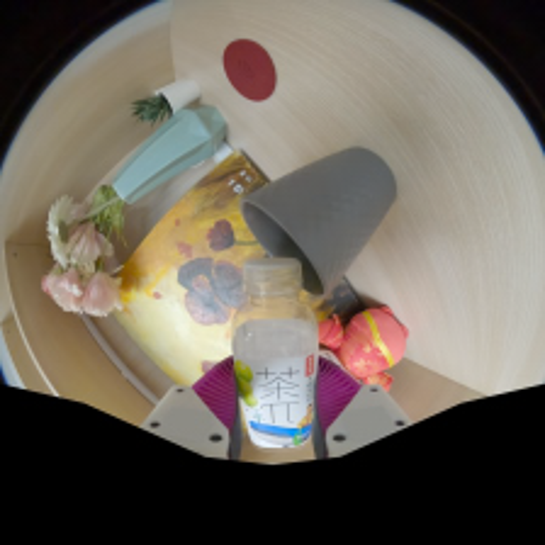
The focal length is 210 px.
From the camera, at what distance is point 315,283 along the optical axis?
0.538 ft

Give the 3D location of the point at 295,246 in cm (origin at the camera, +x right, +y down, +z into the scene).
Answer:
(2.0, -2.2, 18.4)

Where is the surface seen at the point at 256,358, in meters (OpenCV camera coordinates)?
(-0.009, 0.046, 0.107)

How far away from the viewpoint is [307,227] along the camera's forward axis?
0.107 m

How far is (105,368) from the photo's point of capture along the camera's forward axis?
0.309 metres

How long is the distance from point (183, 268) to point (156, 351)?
188 millimetres

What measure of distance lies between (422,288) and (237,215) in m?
0.279

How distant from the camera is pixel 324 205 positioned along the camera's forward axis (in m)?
0.113

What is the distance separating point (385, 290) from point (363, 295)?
7.9cm

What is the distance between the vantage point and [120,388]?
0.310 m

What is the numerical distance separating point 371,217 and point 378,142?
0.064 meters

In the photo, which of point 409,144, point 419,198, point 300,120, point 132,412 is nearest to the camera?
point 409,144

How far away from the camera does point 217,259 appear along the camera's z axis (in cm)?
33.2

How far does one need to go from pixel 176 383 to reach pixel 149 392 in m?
0.088

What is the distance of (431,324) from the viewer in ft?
0.721

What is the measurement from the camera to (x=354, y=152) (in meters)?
0.139

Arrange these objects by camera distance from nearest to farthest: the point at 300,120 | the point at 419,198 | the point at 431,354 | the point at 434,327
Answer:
1. the point at 419,198
2. the point at 300,120
3. the point at 434,327
4. the point at 431,354

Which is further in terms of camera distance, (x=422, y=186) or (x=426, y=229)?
(x=426, y=229)

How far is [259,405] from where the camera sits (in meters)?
0.110

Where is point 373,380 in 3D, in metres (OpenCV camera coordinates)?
(0.167, 0.181, 0.291)

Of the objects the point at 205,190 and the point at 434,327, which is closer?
the point at 434,327

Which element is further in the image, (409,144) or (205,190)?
(205,190)

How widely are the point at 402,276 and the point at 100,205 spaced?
431 millimetres
